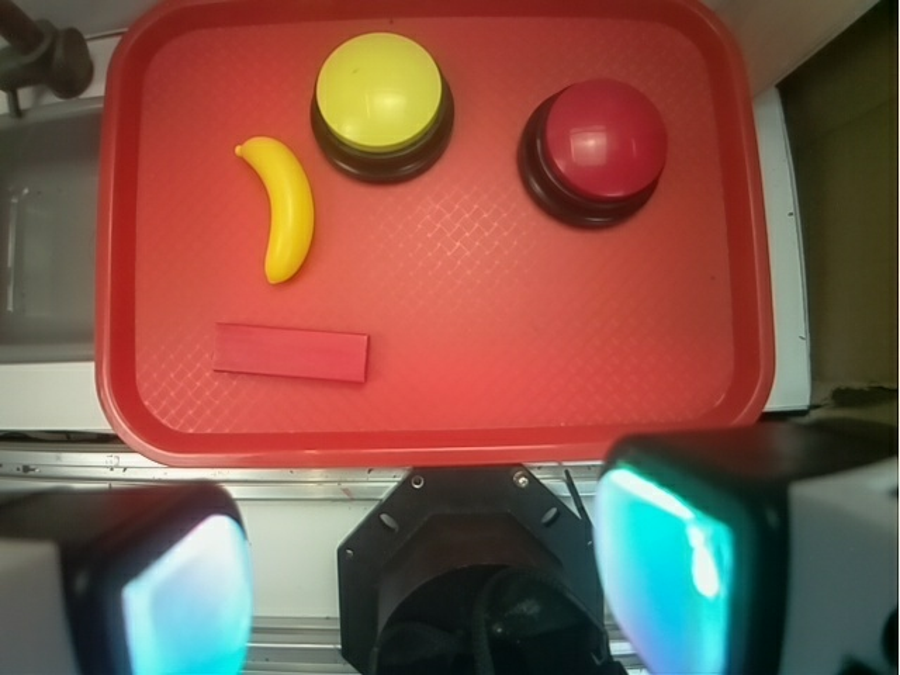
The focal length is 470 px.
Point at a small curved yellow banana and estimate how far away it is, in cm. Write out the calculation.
Location: (284, 210)
Endpoints: (265, 137), (297, 271)
Apparent span = sqrt((297 - 265)^2 + (271 - 137)^2) = 138 px
Real span: about 8.4 cm
Distance from the camera = focal length * real span / apparent span = 470 * 8.4 / 138 = 28.6 cm
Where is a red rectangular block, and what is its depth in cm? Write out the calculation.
Location: (291, 353)
Endpoints: (216, 347), (367, 359)
Apparent span = sqrt((367 - 216)^2 + (359 - 347)^2) = 151 px
Real span: about 9.2 cm
Distance from the camera = focal length * real span / apparent span = 470 * 9.2 / 151 = 28.6 cm
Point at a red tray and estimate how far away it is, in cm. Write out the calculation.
Location: (563, 353)
Endpoints: (99, 233), (765, 233)
Apparent span = 765 - 99 = 666 px
Real span: about 41.6 cm
Distance from the camera = focal length * real span / apparent span = 470 * 41.6 / 666 = 29.4 cm
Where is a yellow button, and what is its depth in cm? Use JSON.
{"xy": [377, 87], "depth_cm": 25.1}
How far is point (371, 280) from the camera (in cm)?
28.6
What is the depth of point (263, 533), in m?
0.298
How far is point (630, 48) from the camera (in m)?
0.293
